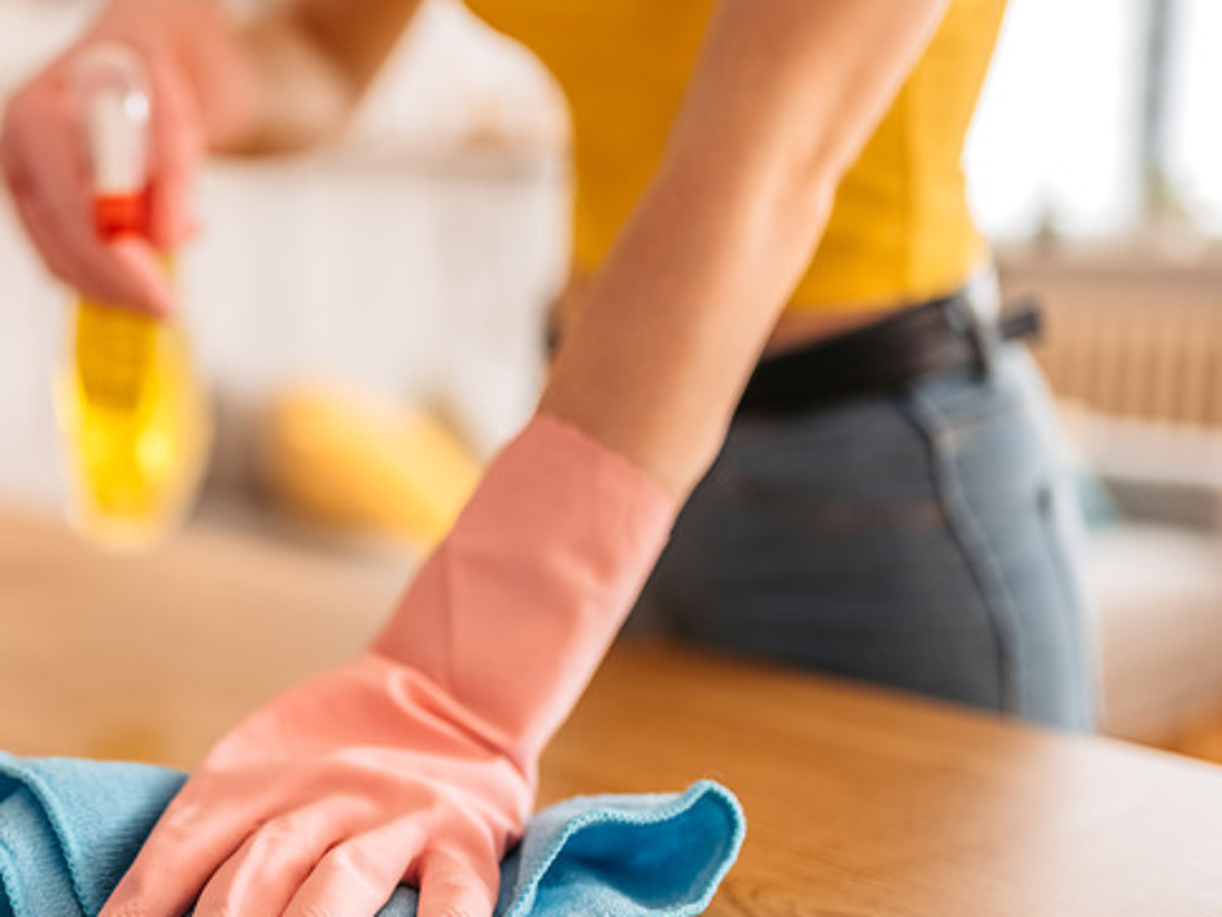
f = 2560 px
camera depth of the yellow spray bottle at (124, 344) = 50.9 in
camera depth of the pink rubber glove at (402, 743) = 37.5 in
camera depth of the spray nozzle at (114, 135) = 44.4 in
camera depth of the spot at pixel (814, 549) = 50.2 in
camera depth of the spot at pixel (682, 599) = 52.7 in
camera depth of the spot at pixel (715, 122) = 38.2 in
